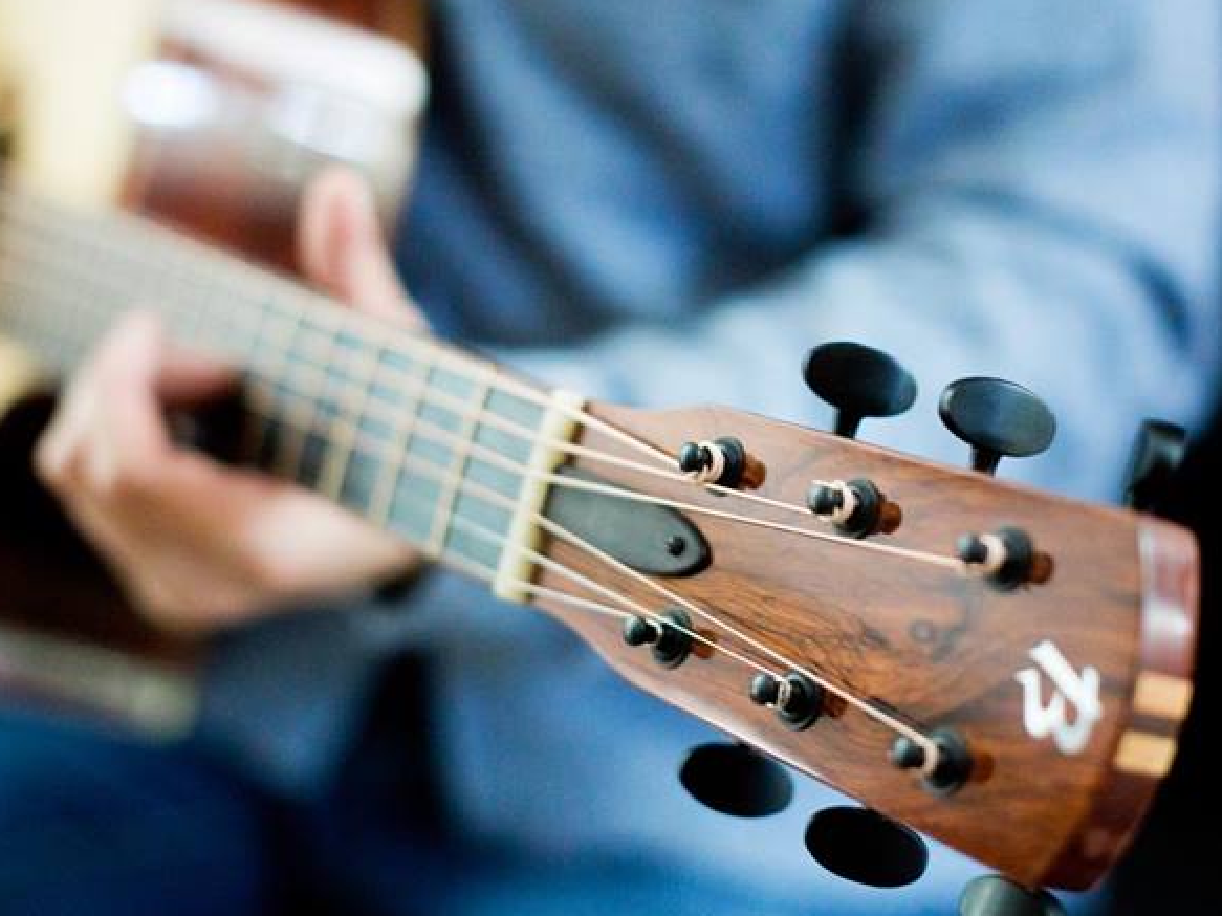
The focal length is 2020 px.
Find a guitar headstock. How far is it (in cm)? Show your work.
Position in the image: (898, 636)
Edges: (571, 466), (1174, 749)
Apparent size = sqrt((1174 - 571)^2 + (749 - 466)^2) = 666 px
Real size ≈ 12.4 cm
Depth = focal length * real size / apparent size = 2020 * 12.4 / 666 = 37.6 cm
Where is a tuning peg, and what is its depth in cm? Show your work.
Position in the image: (866, 847)
Edges: (805, 829), (927, 866)
Apparent size = sqrt((927 - 805)^2 + (866 - 829)^2) = 127 px
Real size ≈ 2.4 cm
Depth = focal length * real size / apparent size = 2020 * 2.4 / 127 = 38.2 cm
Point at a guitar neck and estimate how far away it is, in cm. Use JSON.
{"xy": [290, 372], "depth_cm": 51.9}
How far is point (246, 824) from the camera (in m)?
0.71
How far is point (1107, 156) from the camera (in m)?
0.58
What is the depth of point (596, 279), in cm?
67.5
